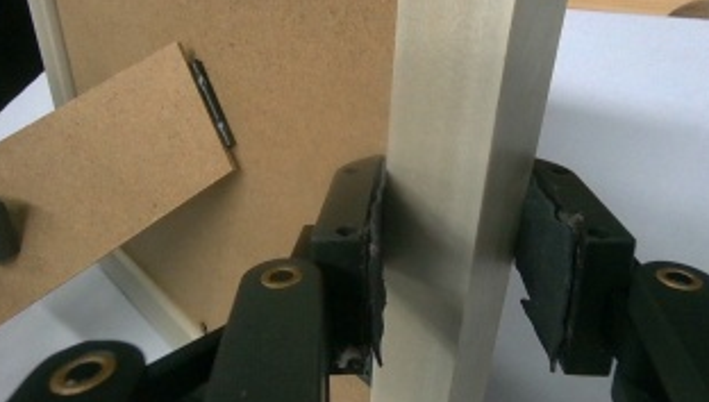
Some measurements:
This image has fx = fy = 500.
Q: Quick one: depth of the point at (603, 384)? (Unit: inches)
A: I'd estimate 6.6in.
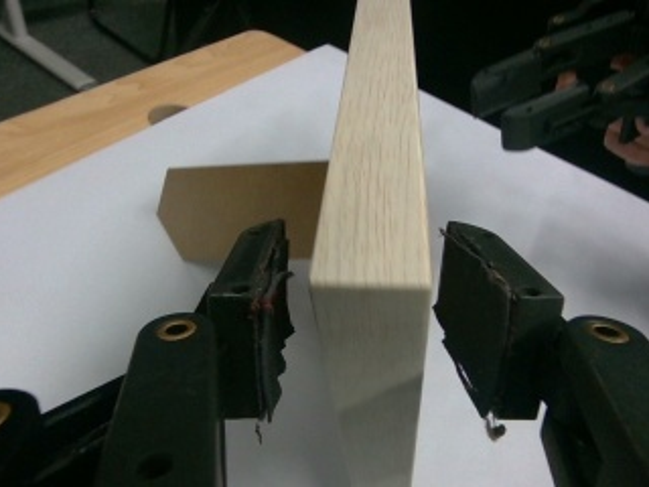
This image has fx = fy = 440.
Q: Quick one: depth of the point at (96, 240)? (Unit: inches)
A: I'd estimate 11.5in.
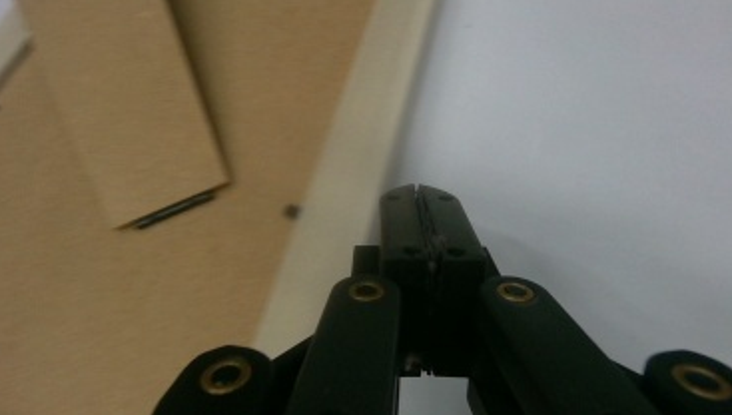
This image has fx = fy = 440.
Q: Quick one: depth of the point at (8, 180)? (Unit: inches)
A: I'd estimate 6.9in.
